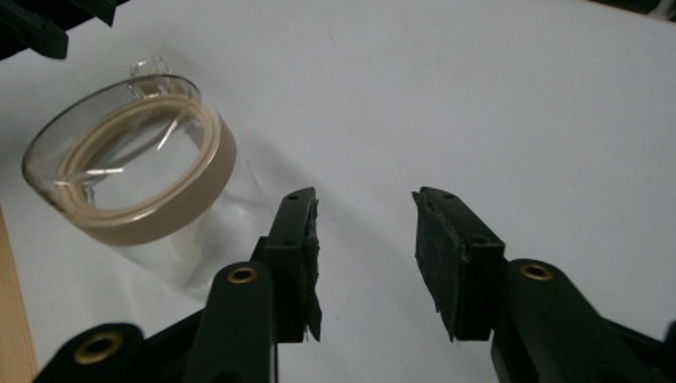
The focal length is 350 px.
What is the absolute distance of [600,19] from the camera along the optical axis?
314mm

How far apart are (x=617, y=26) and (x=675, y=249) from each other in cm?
22.2

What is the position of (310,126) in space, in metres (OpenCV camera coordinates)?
(-0.022, -0.052, 0.281)

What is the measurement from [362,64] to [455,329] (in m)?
0.287

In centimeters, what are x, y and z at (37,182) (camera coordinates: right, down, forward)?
(-13.2, -0.4, 15.2)

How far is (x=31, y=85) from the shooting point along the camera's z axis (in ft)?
1.235

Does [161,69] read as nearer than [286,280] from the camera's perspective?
No

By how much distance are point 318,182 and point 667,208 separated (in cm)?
21.3

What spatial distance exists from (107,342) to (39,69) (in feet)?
1.585

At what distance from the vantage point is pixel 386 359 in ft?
0.578

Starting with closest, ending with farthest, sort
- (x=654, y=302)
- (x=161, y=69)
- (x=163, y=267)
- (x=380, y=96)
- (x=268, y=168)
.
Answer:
(x=654, y=302), (x=163, y=267), (x=268, y=168), (x=380, y=96), (x=161, y=69)

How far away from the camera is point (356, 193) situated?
0.237 m

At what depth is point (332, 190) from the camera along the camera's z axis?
242mm

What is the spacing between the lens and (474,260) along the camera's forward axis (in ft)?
0.221

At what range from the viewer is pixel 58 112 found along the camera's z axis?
341mm

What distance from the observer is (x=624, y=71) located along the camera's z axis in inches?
10.71

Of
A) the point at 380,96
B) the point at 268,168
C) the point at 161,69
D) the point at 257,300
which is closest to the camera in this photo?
the point at 257,300

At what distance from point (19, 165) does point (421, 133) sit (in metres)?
0.345

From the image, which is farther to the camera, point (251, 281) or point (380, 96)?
point (380, 96)

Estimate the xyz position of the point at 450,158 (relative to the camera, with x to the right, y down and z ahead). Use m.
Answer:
(0.080, -0.023, 0.244)

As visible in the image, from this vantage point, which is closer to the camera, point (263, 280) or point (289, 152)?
point (263, 280)

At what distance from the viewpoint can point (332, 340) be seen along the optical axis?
7.29 inches

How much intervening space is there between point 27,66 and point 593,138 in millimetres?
574
